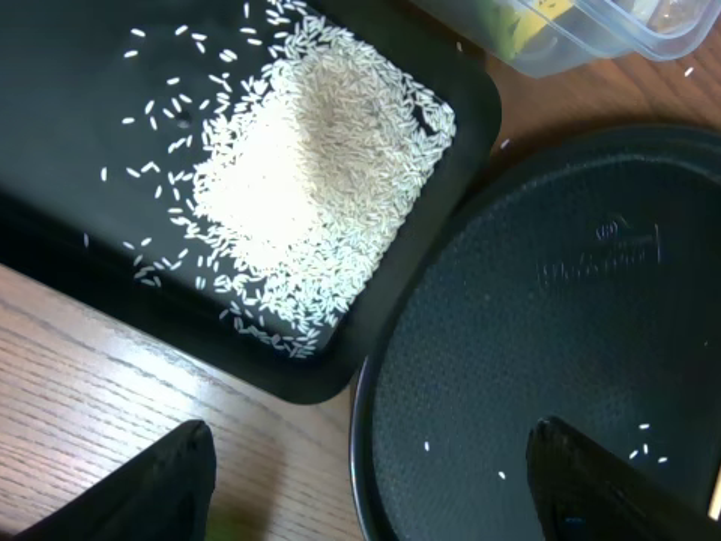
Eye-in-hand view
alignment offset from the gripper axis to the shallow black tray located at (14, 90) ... 17.1 cm left / 4.8 cm up
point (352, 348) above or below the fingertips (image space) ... above
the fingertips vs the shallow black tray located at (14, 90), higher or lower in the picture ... lower
